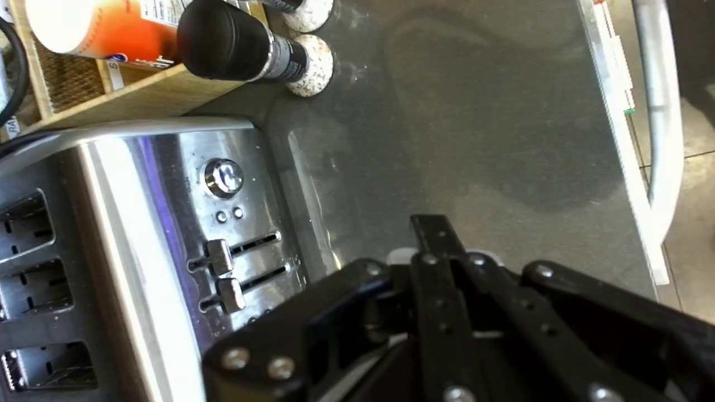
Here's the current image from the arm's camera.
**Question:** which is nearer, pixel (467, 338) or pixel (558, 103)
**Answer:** Pixel (467, 338)

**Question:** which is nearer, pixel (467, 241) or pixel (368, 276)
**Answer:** Pixel (368, 276)

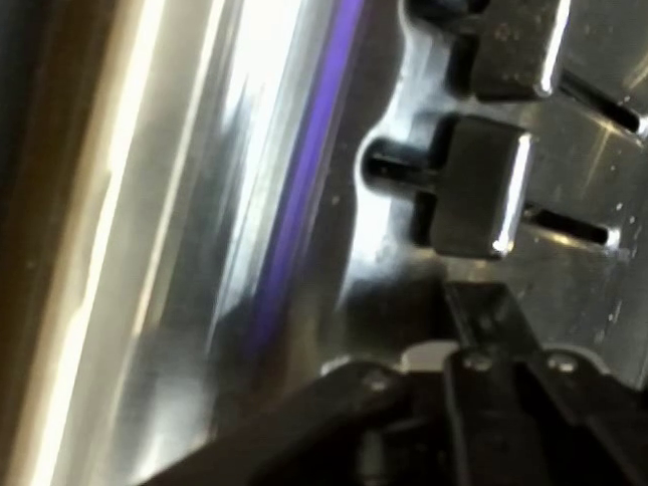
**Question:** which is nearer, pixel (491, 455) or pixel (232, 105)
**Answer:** Pixel (491, 455)

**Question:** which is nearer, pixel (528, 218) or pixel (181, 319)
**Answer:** Pixel (181, 319)

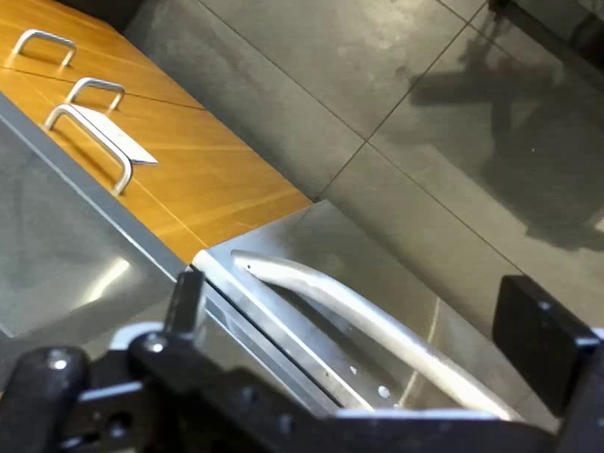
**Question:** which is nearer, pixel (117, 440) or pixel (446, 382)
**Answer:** Pixel (117, 440)

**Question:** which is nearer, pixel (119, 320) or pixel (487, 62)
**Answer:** Pixel (119, 320)

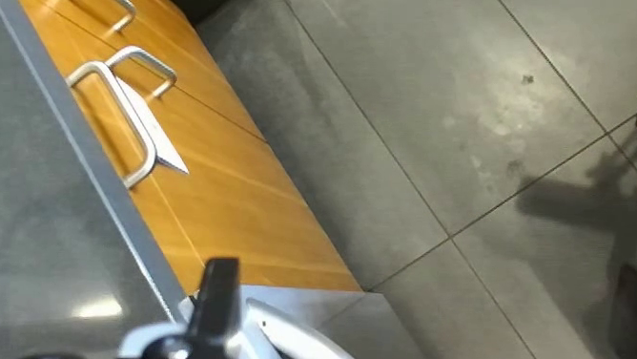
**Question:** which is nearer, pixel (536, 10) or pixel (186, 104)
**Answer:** Pixel (186, 104)

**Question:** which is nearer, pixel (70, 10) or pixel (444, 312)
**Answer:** Pixel (70, 10)

